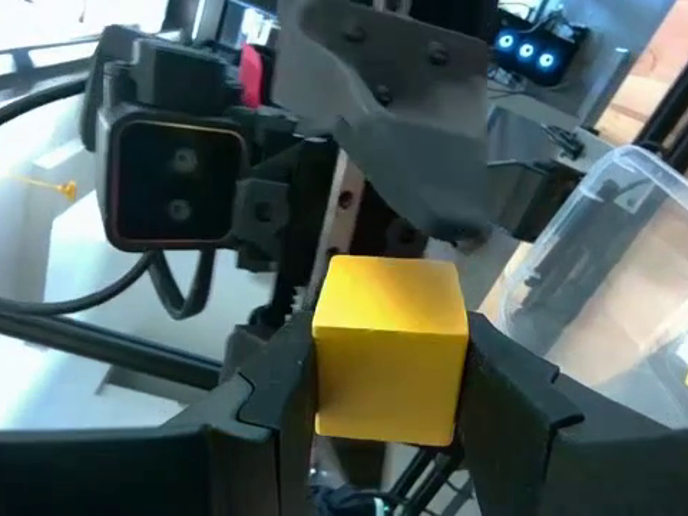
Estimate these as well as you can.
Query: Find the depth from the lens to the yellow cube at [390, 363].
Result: Approximately 9.4 centimeters
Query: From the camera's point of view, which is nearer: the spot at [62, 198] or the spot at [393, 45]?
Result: The spot at [393, 45]
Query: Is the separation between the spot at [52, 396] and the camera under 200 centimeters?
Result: Nope
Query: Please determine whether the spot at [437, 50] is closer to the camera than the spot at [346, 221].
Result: Yep
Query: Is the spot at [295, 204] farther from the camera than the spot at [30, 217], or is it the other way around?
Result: The spot at [30, 217]
